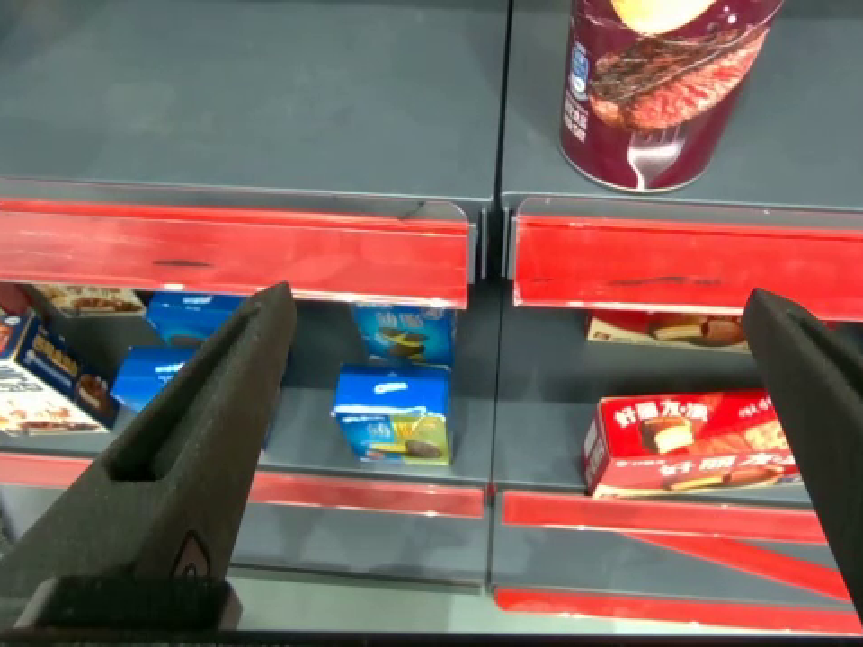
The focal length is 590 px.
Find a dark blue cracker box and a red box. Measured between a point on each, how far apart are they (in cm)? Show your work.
Dark blue cracker box: pixel (389, 410), depth: about 47.2 cm
Red box: pixel (689, 441), depth: about 47.6 cm
Gap in the image plane: about 24.4 cm
Depth gap = 47.6 - 47.2 = 0.4 cm
Total distance = sqrt(gap in the image plane^2 + depth gap^2) = sqrt(24.4^2 + 0.4^2) = 24.4 cm
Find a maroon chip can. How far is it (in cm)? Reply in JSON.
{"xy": [660, 53], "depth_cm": 18.4}
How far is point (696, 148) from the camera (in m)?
0.217
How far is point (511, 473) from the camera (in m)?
0.561
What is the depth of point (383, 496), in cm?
57.2
